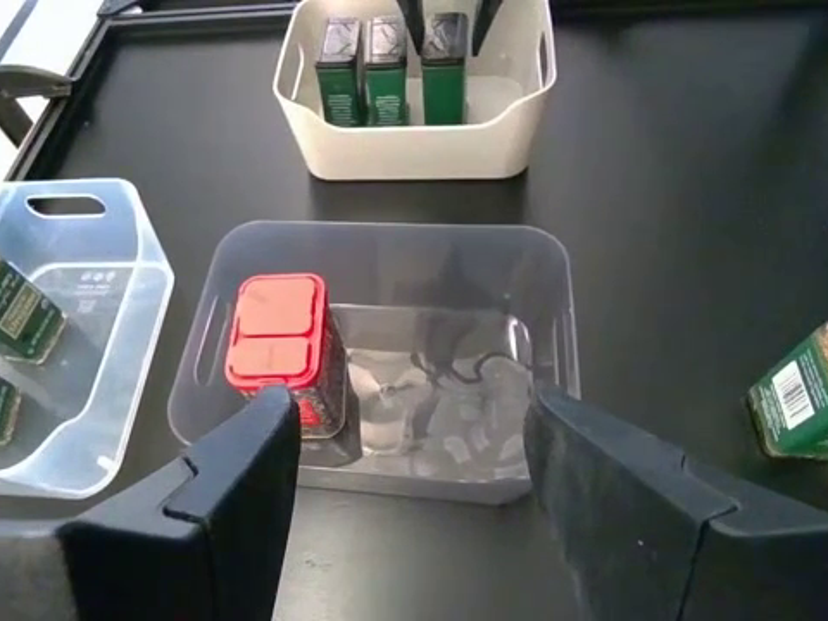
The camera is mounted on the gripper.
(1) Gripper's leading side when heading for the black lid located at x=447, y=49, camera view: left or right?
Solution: Right
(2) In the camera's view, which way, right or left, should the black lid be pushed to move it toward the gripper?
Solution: Left
